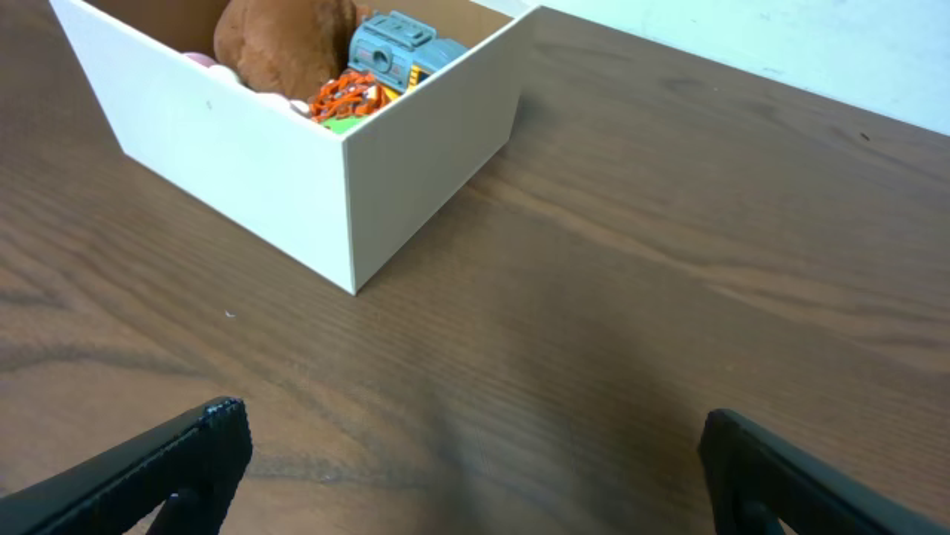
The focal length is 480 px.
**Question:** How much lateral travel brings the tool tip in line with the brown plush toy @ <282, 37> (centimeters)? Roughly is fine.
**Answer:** Left 12 cm.

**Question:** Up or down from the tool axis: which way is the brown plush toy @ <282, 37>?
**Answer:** Up.

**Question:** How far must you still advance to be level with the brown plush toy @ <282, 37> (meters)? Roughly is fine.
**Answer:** About 0.25 m.

